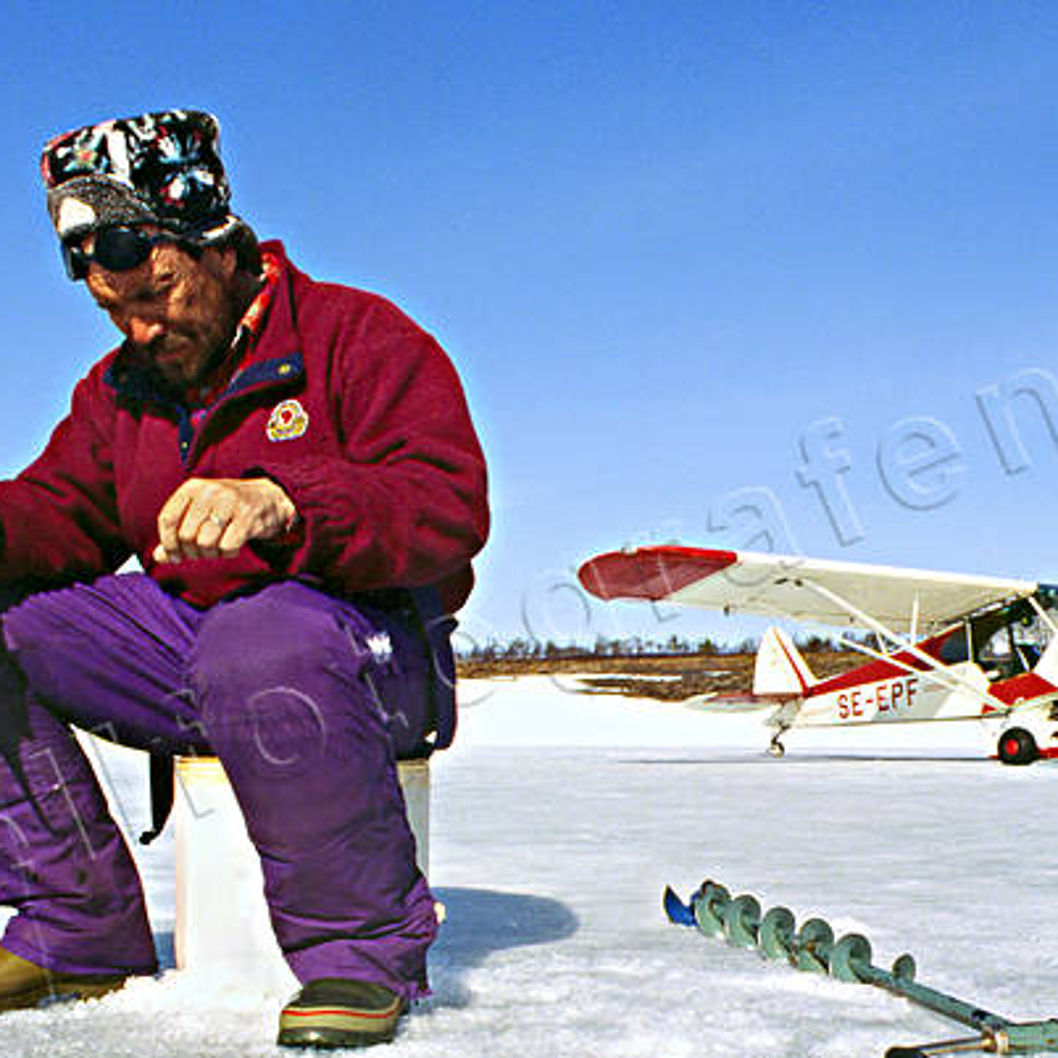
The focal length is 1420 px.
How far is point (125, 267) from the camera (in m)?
2.098
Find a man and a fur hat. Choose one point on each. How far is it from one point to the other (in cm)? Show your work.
Man: at (225, 601), depth ≈ 207.8 cm
Fur hat: at (140, 177), depth ≈ 208.9 cm
Offset across the image ≈ 63.8 cm
Depth offset = 208.9 − 207.8 = 1.1 cm
Total distance = √(offset across the image² + depth offset²) = √(63.8² + 1.1²) = 63.8 cm
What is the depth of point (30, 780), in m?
2.181
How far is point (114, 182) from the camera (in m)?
2.082
